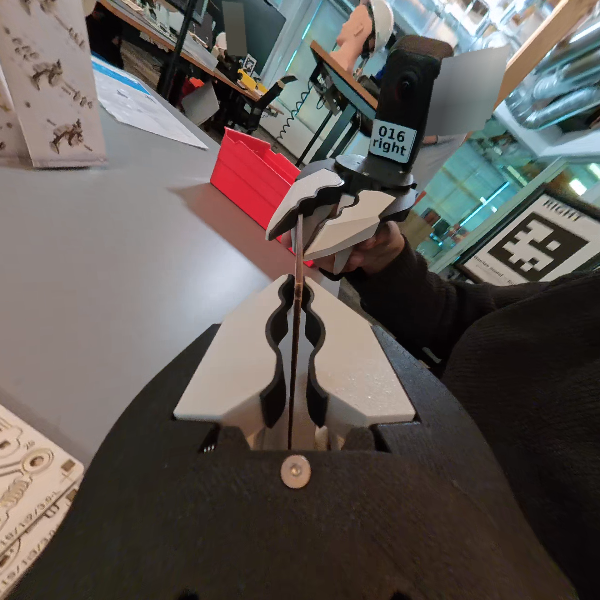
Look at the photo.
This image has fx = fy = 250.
Operator: Could you work out the distance between the thin laser-cut wooden sheet located at (294, 341) and pixel (272, 425)?
Robot: 7.7 cm
Operator: Which one is less deep in the scene, the red bin located at (253, 182) or the white box located at (48, 81)?
Robot: the white box
Operator: What's the camera depth reading for the grey table located at (97, 292)?
Robot: 21.1 cm
